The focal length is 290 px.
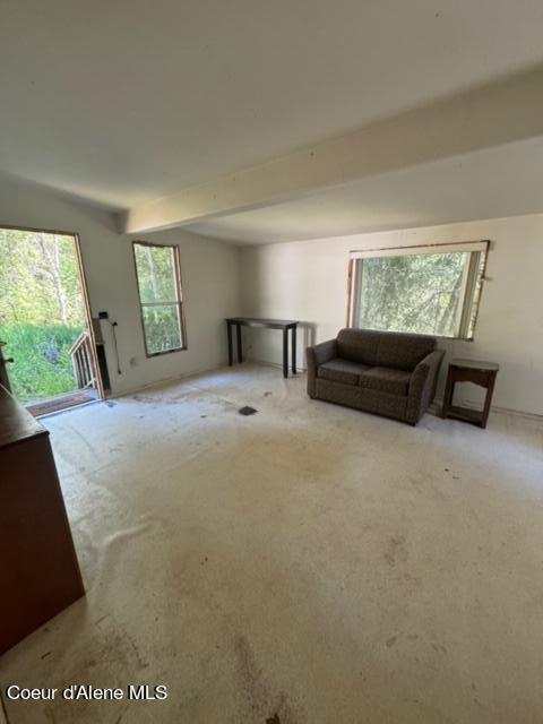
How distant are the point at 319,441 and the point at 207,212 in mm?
2226

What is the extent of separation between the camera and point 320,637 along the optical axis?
1.19 m

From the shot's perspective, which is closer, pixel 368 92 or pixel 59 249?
pixel 368 92

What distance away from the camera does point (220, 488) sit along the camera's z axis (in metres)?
2.07

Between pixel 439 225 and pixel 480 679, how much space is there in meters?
3.54

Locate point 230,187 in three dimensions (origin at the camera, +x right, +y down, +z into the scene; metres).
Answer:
(-0.32, -1.34, 2.22)

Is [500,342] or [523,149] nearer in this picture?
[523,149]

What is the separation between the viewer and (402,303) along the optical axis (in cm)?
365

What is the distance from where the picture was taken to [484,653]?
1.13 metres

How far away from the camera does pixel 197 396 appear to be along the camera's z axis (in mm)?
3756

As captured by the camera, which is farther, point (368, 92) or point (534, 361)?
point (534, 361)

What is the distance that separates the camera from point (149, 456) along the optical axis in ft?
8.07

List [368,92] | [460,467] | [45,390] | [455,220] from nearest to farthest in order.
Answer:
[368,92], [460,467], [455,220], [45,390]

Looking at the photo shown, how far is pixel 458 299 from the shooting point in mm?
3248

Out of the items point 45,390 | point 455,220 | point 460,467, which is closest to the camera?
point 460,467

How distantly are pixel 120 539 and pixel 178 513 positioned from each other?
33cm

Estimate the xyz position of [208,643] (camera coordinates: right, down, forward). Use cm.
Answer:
(-25, 114, 118)

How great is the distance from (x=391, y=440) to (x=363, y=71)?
251 cm

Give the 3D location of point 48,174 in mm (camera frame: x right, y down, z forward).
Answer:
(-1880, -1575, 2438)

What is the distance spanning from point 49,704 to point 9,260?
4688 millimetres

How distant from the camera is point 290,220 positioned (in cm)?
315

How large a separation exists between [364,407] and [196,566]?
226cm

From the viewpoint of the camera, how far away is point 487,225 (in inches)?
116
